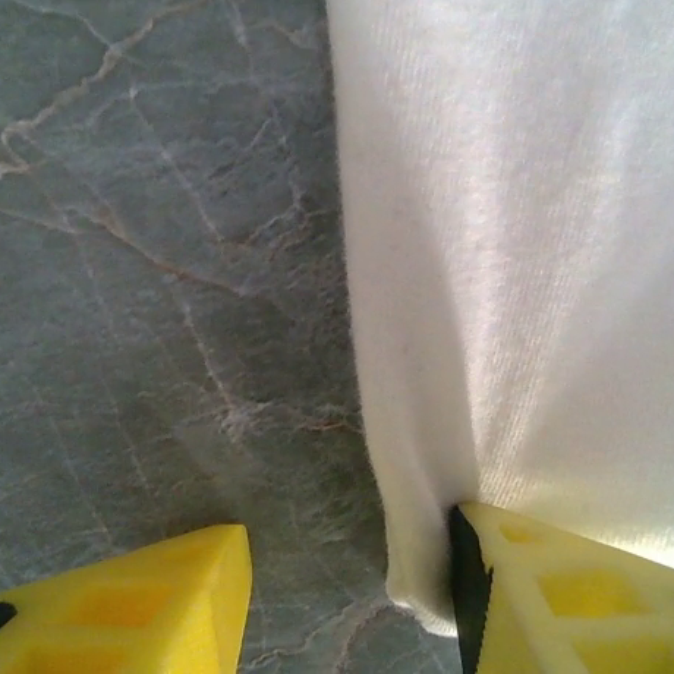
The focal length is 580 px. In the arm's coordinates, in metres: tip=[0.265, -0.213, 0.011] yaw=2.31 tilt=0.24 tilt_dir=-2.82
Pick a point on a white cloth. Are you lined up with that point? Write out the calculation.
White cloth: pixel (579, 147)
Spot straight below the gripper: (346, 534)
Offset right in the picture ≈ 0.035 m
Offset up in the picture ≈ 0.060 m
Picture right, in the arm's axes = (cos(yaw), sin(yaw)) = (cos(2.31), sin(2.31)) = (-0.674, 0.739)
Picture up, in the arm's axes = (-sin(yaw), cos(yaw)) = (-0.739, -0.674)
Move = offset right × picture right + offset up × picture up = 0.035 × (-0.674, 0.739) + 0.060 × (-0.739, -0.674) = (-0.068, -0.015) m
Target = tip + move = (0.265, -0.213) + (-0.068, -0.015) = (0.197, -0.228) m
Distance to move = √((-0.068)² + (-0.015)²) = 0.070 m
Lined up (within 0.02 m)? 0.070 ≥ 0.02, so no
